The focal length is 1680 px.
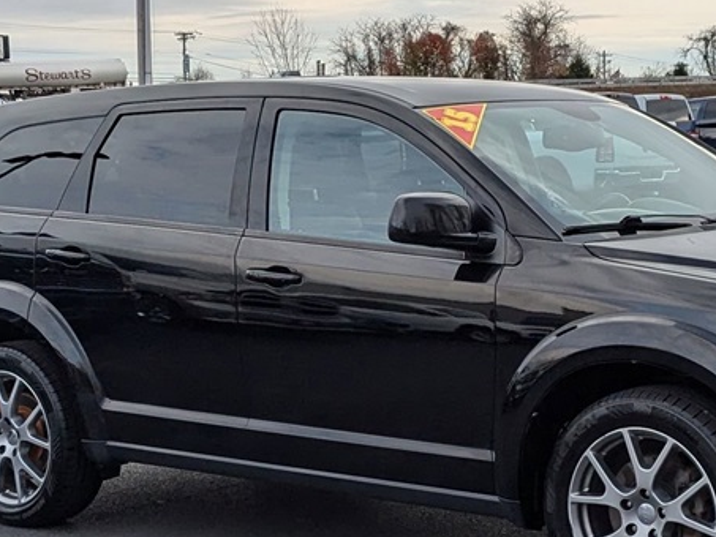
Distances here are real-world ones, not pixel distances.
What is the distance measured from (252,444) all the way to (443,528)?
3.04ft

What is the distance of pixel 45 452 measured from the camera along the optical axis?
6.86 metres

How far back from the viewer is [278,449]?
20.2ft

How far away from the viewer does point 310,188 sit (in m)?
6.19

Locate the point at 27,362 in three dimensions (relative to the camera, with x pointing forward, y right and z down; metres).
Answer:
(6.90, -1.32, 0.38)

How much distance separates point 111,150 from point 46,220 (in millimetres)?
390

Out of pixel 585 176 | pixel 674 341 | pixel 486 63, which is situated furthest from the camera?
pixel 486 63

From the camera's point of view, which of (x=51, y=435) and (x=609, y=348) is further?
(x=51, y=435)

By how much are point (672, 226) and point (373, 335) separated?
3.62ft

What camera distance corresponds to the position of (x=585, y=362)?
527cm

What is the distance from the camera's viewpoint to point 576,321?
5.32m

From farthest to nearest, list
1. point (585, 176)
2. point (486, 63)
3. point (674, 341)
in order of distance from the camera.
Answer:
1. point (486, 63)
2. point (585, 176)
3. point (674, 341)

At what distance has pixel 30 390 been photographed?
6915 mm

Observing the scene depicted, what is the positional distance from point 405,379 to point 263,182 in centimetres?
102

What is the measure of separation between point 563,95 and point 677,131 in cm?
63

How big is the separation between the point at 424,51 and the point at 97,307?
57.3 meters

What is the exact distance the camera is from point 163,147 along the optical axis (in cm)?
670

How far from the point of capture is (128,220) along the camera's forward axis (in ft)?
21.9

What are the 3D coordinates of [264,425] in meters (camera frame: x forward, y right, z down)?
(6.17, -0.34, 0.57)

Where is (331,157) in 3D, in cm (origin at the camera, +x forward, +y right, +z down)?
(619, -9, -40)

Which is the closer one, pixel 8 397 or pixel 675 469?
pixel 675 469

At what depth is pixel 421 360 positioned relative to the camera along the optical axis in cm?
571
